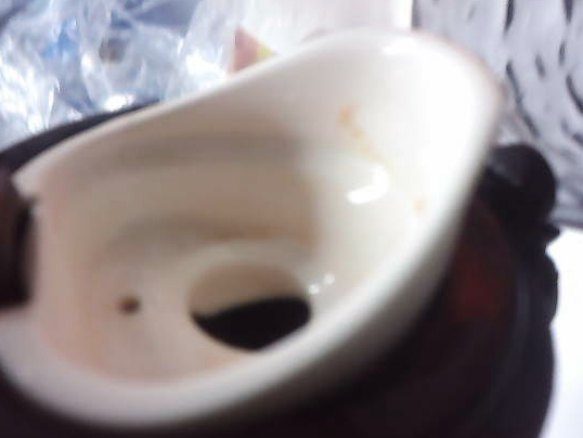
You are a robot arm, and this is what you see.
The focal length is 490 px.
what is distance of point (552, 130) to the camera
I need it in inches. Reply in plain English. Point (552, 130) has a depth from the camera of 4.5 inches.
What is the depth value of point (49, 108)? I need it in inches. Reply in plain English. The picture puts point (49, 108) at a depth of 9.6 inches.
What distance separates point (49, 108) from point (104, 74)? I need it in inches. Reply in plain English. The 3D distance between point (49, 108) and point (104, 74) comes to 1.3 inches.
